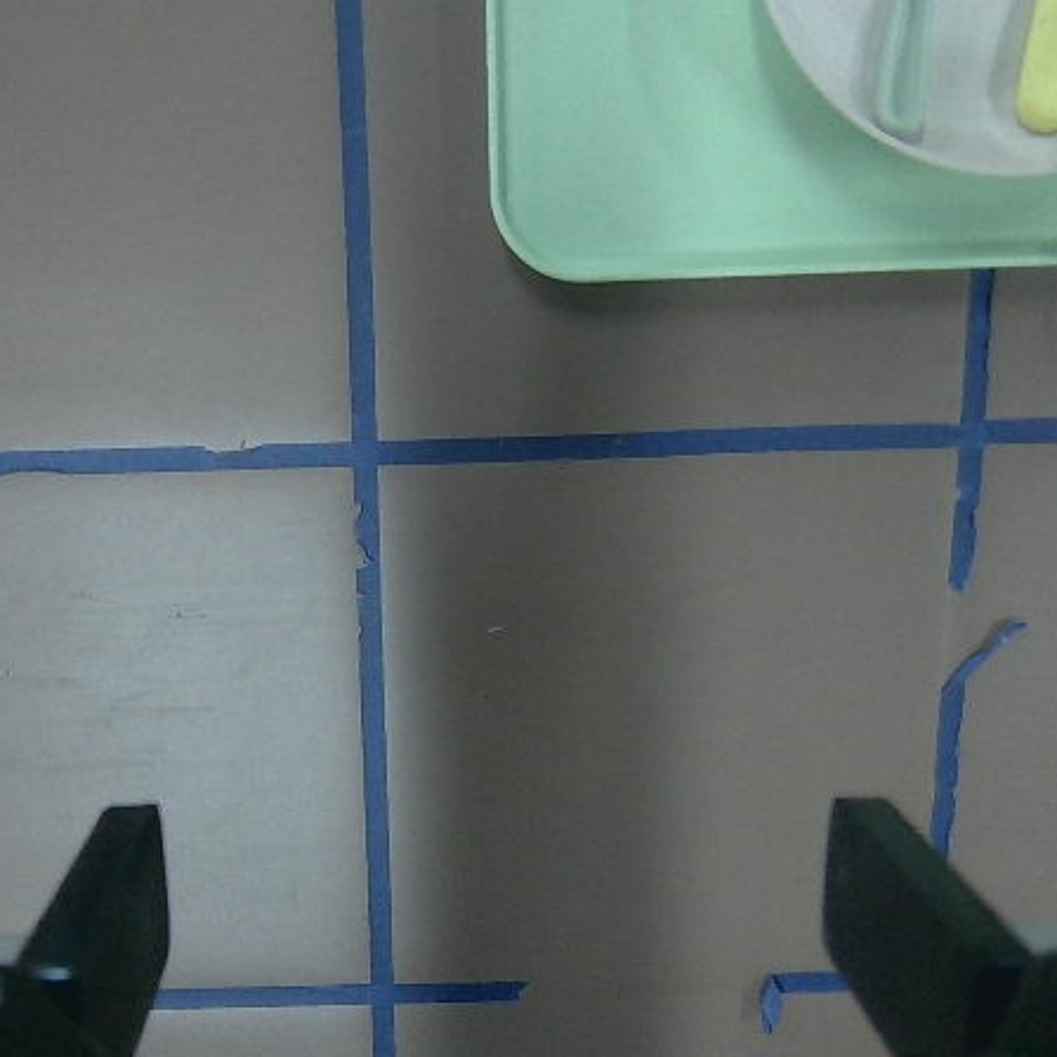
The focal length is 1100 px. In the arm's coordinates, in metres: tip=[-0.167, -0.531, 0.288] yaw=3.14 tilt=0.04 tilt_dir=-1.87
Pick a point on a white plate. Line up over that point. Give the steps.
White plate: pixel (973, 130)
Where the gripper would land: (450, 536)
Offset right in the picture ≈ 0.199 m
Offset up in the picture ≈ 0.153 m
Picture right, in the arm's axes = (cos(yaw), sin(yaw)) = (cos(3.14), sin(3.14)) = (-1.000, 0.002)
Picture up, in the arm's axes = (-sin(yaw), cos(yaw)) = (-0.002, -1.000)
Move = offset right × picture right + offset up × picture up = 0.199 × (-1.000, 0.002) + 0.153 × (-0.002, -1.000) = (-0.199, -0.153) m
Target = tip + move = (-0.167, -0.531) + (-0.199, -0.153) = (-0.366, -0.684) m
Length of the move = √((-0.199)² + (-0.153)²) = 0.251 m
Lined up already (within 0.02 m)? 0.251 ≥ 0.02, so no
